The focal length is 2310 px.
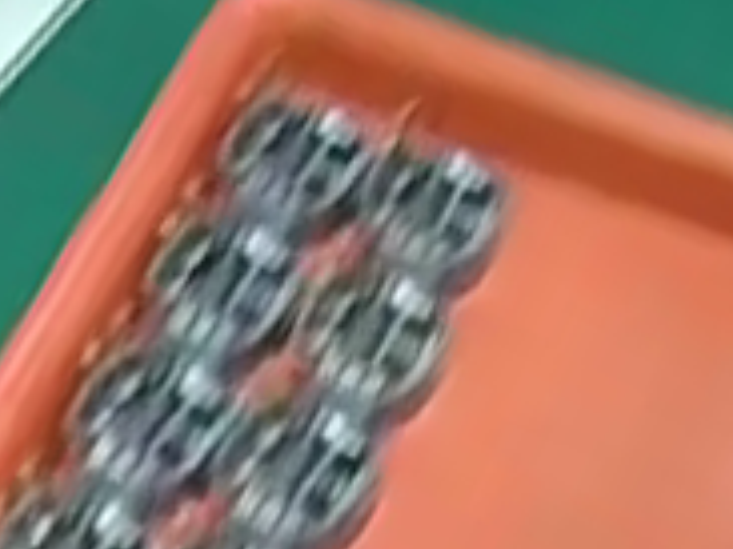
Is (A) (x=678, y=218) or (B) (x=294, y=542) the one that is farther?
(A) (x=678, y=218)

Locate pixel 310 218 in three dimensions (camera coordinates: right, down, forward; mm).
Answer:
(-10, -10, 418)

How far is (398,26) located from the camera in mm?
428

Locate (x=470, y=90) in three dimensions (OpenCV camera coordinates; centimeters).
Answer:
(1.9, -3.4, 42.7)

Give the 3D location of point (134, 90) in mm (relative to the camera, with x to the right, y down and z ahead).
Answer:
(-55, -44, 556)

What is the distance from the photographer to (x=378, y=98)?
0.43 metres

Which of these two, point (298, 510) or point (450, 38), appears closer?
point (298, 510)

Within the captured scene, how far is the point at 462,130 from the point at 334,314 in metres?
0.05

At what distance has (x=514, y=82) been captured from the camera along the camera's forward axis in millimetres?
427

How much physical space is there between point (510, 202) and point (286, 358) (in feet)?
0.18

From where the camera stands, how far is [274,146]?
1.397ft

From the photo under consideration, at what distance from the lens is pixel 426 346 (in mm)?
404

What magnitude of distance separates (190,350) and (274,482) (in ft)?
0.10

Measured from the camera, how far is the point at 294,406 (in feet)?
1.30

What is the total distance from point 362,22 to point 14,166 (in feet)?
0.40

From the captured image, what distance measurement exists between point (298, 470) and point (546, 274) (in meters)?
0.06

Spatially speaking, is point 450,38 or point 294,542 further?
point 450,38

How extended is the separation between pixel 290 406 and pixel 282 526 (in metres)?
0.02

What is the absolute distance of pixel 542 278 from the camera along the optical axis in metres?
0.42

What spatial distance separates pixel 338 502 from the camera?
0.39m

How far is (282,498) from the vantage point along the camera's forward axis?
1.264ft
